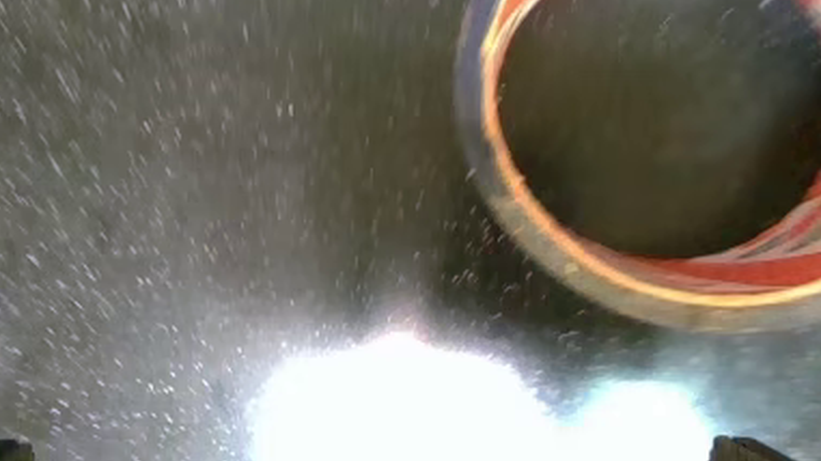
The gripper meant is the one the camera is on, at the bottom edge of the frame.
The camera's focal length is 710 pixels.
Where does the bright glare seen at <421, 444> sit laterally compared with the fingertips? Reply in plain English.
Roughly 1.1 centimeters right.
How far does the hand need to go straight ahead to be even with the bright glare seen at <421, 444>? Reply in plain English.
Looks like 6.9 centimeters.
To point my fingers straight at the red-and-white tape roll seen at <738, 80>, up or down in my image? Reply in plain English.
Shift up, then it points at the red-and-white tape roll seen at <738, 80>.
Side of the red-and-white tape roll seen at <738, 80> with respect to the end effector: left or right? Reply in plain English.
Right!
The red-and-white tape roll seen at <738, 80> — how far ahead of the fingertips along the approach axis? Reply in plain English.
9.8 centimeters.
